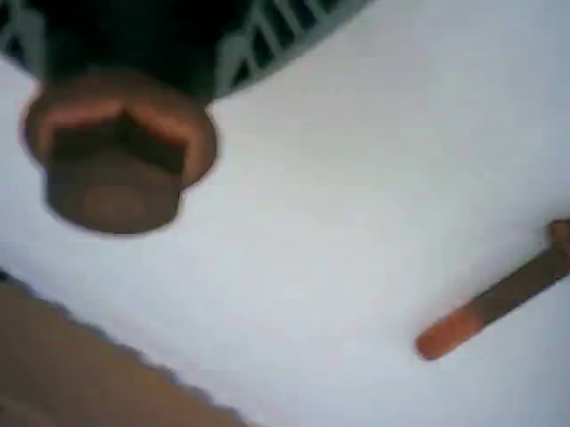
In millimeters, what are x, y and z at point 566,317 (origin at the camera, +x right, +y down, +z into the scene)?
(202, 77, 284)

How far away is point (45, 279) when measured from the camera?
10.14 inches

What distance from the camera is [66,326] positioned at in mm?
237

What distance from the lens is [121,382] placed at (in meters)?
0.219

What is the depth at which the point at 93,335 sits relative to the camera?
23.6 cm

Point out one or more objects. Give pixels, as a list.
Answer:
- bare table [53, 374]
- thin bolt [490, 307]

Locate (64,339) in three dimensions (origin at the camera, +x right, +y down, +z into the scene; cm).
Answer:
(-12.2, 7.5, 23.1)

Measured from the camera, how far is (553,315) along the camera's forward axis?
283 mm

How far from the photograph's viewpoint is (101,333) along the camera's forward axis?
23.8 centimetres

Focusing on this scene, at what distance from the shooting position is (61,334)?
23.3 cm

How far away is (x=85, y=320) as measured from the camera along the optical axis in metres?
0.242
